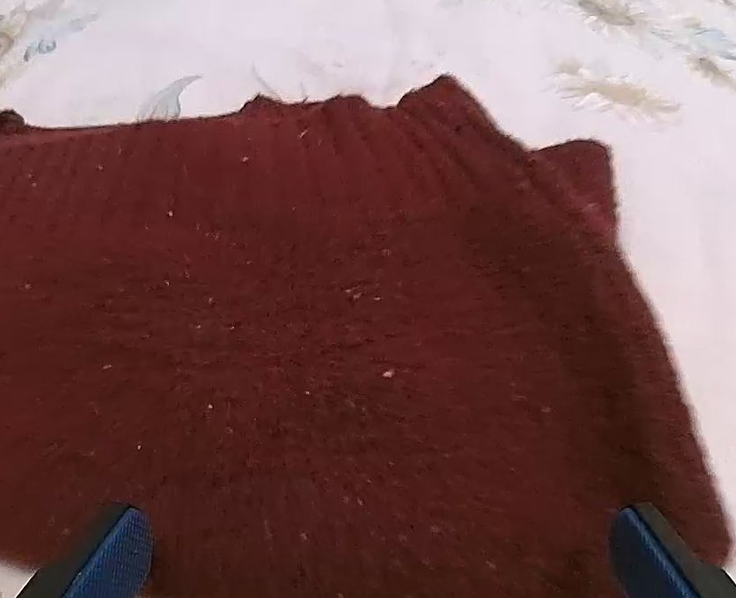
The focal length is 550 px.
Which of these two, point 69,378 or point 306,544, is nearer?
point 306,544

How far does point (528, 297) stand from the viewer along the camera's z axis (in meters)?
0.18

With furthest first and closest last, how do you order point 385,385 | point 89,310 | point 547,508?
point 89,310, point 385,385, point 547,508

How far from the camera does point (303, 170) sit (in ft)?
0.73

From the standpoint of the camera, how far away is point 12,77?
34.7cm

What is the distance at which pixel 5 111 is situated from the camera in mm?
277

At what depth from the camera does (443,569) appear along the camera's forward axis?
14.0cm

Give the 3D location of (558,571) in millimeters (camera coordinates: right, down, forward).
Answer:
(54, 77, 136)

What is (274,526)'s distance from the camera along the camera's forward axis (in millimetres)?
149

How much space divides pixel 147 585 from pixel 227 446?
5.2 cm

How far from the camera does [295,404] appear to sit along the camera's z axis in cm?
16.6

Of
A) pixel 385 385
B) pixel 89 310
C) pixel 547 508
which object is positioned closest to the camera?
pixel 547 508

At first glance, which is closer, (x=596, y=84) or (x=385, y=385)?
(x=385, y=385)

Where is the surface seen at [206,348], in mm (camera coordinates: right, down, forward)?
(-54, 16, 178)

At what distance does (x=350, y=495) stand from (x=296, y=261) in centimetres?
8.5

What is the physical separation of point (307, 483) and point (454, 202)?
11.6 centimetres

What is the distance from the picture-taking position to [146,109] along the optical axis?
0.971ft

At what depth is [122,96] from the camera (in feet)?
1.01

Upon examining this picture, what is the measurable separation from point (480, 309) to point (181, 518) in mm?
116

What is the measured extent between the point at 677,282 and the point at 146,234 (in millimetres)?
225

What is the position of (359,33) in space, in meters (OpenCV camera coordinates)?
(-0.007, -0.184, 0.350)

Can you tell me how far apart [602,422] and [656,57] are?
33.4 cm

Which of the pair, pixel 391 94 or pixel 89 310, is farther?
pixel 391 94
